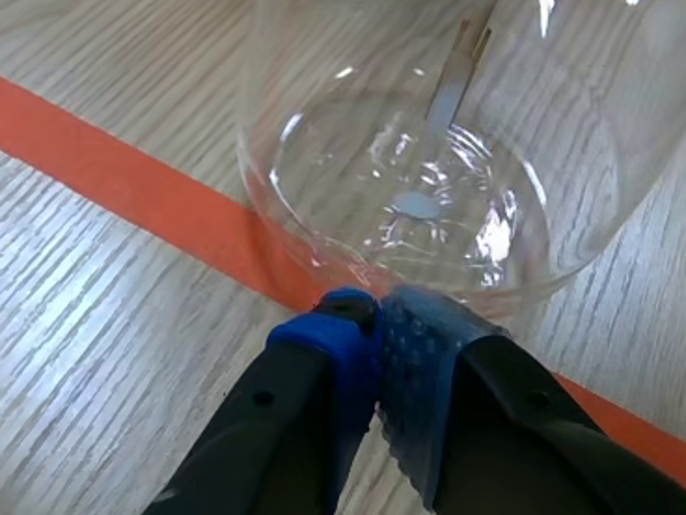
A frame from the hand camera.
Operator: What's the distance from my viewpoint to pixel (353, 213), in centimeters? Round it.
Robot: 18
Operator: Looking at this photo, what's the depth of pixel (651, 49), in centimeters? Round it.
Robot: 24
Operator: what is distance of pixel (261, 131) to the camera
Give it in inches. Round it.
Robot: 7
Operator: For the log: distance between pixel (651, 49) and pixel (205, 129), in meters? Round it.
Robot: 0.15
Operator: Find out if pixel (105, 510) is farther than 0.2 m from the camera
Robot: no
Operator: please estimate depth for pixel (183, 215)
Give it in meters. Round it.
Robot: 0.18
